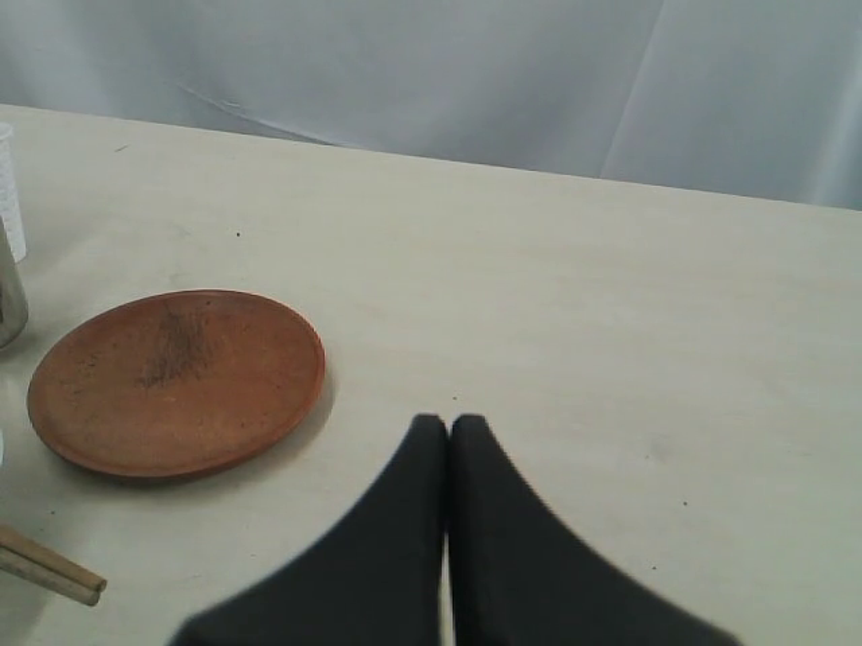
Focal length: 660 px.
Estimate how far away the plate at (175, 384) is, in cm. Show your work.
Actual size ≈ 15.1 cm
Edge pixels: (31, 384), (321, 384)
Apparent size = 321 - 31 = 290 px
Distance = focal length * actual size / apparent size = 660 * 15.1 / 290 = 34.4 cm
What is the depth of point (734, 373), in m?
0.429
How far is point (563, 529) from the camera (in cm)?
8.0
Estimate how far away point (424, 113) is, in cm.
89.2
